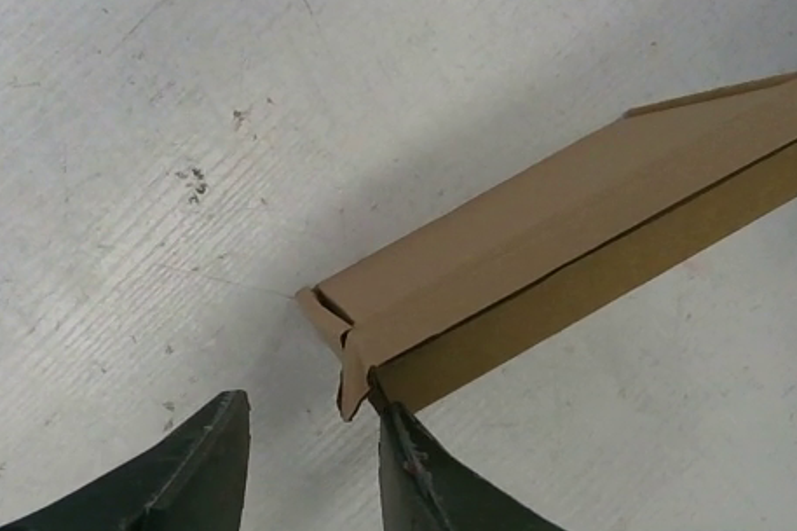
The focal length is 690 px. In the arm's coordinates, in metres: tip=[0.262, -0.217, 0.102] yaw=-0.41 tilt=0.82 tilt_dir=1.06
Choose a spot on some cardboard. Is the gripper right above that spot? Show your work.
Cardboard: at (626, 203)
Going straight down, the gripper lands at: (294, 365)
Offset right in the picture ~ 0.070 m
Offset up in the picture ~ 0.047 m
Picture right, in the arm's axes = (cos(yaw), sin(yaw)) = (cos(-0.41), sin(-0.41)) = (0.917, -0.399)
Picture up, in the arm's axes = (-sin(yaw), cos(yaw)) = (0.399, 0.917)
Move = offset right * picture right + offset up * picture up = 0.070 * (0.917, -0.399) + 0.047 * (0.399, 0.917) = (0.083, 0.015) m
New position = tip + move = (0.262, -0.217) + (0.083, 0.015) = (0.345, -0.202) m
Distance to move = sqrt(0.083**2 + 0.015**2) = 0.084 m
Lined up (within 0.02 m)? 0.084 >= 0.02, so no
